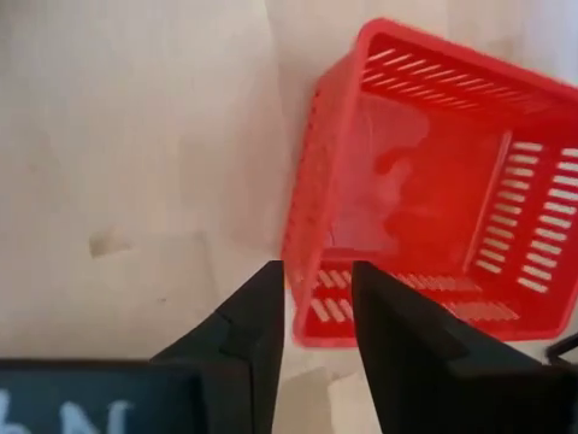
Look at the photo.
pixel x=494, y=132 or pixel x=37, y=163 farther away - pixel x=494, y=132
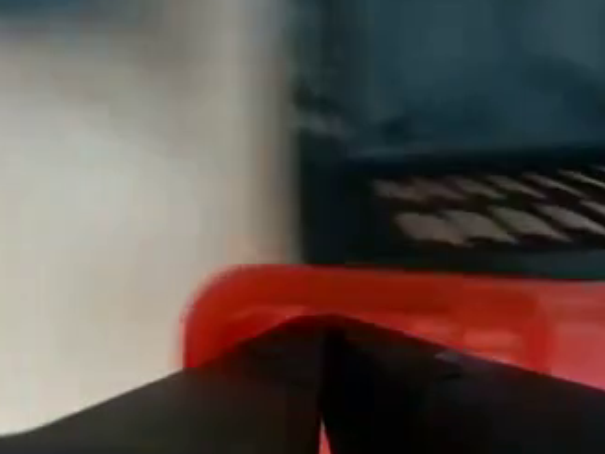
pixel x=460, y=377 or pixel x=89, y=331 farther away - pixel x=89, y=331
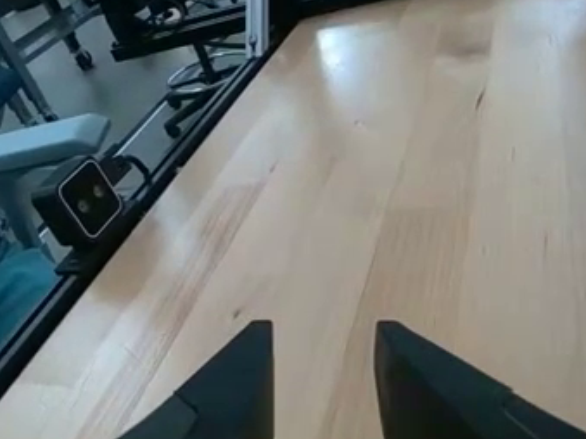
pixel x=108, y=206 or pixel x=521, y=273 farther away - pixel x=108, y=206
